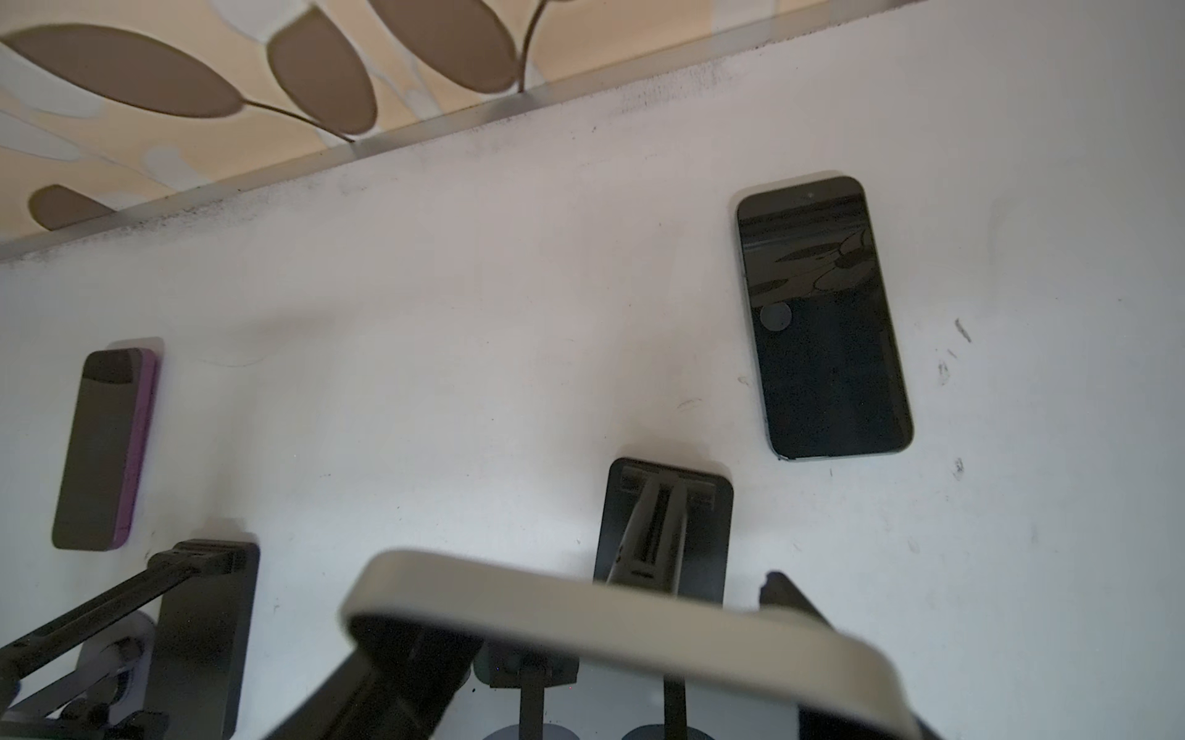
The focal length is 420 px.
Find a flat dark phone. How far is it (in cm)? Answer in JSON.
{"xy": [823, 321], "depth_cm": 23.3}
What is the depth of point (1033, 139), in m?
0.234
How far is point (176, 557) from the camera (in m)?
0.274
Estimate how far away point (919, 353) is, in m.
0.226
